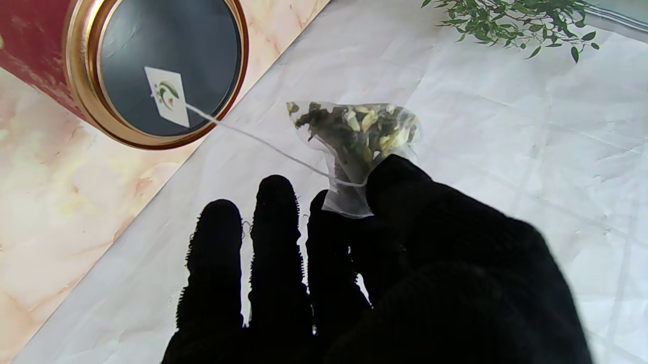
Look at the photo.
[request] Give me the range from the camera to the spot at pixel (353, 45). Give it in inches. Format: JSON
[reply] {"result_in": 20.2}
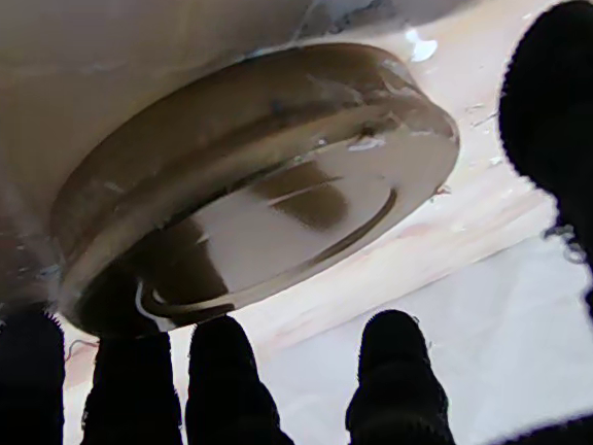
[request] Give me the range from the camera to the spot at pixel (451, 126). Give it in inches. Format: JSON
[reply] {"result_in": 4.4}
